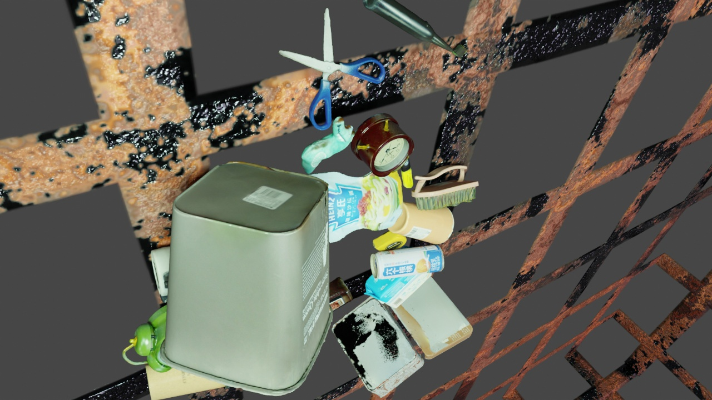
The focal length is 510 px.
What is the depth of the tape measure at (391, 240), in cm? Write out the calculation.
Edges: (372, 242), (406, 238)
Actual size parallel to the image plane ≈ 6.7 cm
Size in pixels = √((406 - 372)² + (242 - 238)²) = 34 px
Distance = focal length · actual size / size in pixels = 510 · 6.7 / 34 = 100.5 cm
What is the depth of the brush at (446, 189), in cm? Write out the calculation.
Edges: (411, 193), (478, 183)
Actual size parallel to the image plane ≈ 12.3 cm
Size in pixels = √((478 - 411)² + (193 - 183)²) = 68 px
Distance = focal length · actual size / size in pixels = 510 · 12.3 / 68 = 92.2 cm
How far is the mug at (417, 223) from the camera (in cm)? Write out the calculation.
Edges: (399, 216), (452, 231)
Actual size parallel to the image plane ≈ 10.5 cm
Size in pixels = √((452 - 399)² + (231 - 216)²) = 55 px
Distance = focal length · actual size / size in pixels = 510 · 10.5 / 55 = 97.4 cm
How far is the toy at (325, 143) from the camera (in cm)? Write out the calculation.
Edges: (305, 171), (351, 126)
Actual size parallel to the image plane ≈ 9.1 cm
Size in pixels = √((351 - 305)² + (171 - 126)²) = 64 px
Distance = focal length · actual size / size in pixels = 510 · 9.1 / 64 = 72.5 cm
